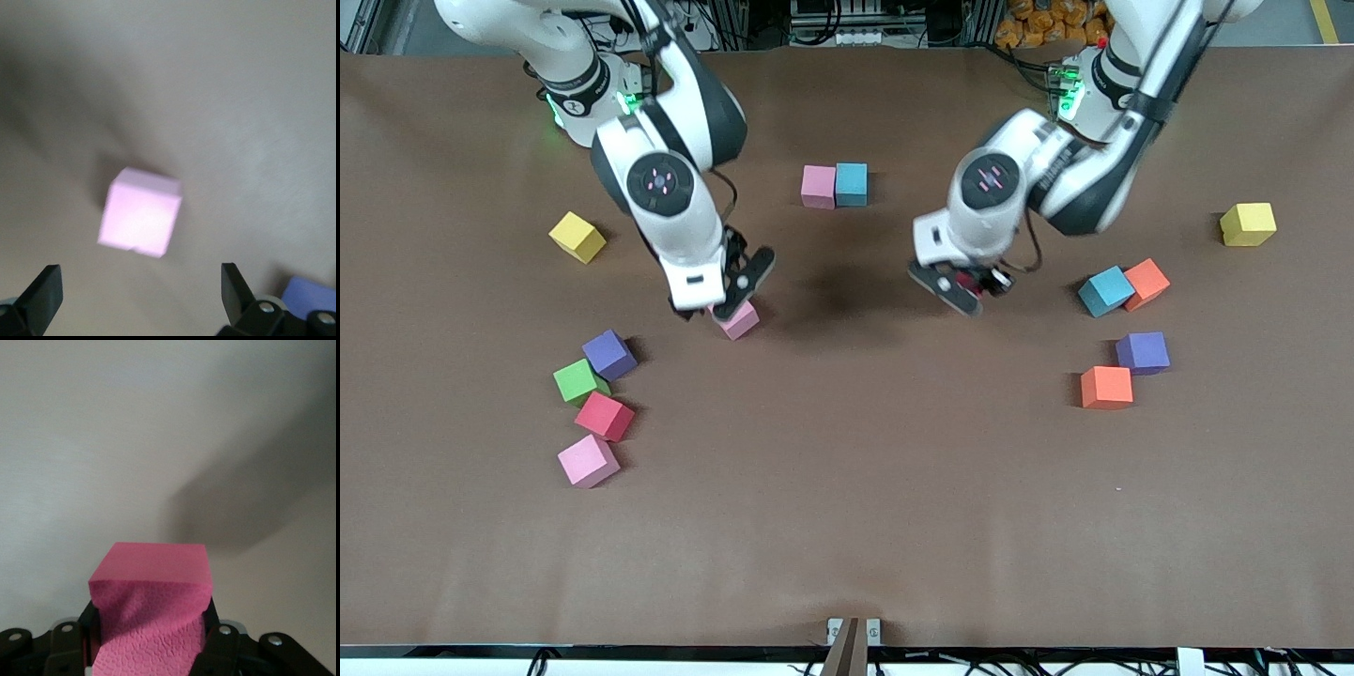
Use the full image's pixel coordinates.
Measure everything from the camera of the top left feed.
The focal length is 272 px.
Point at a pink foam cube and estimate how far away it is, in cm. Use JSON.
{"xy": [140, 220], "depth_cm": 24.7}
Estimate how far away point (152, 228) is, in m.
0.249
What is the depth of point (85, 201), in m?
0.306
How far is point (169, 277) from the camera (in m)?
0.324
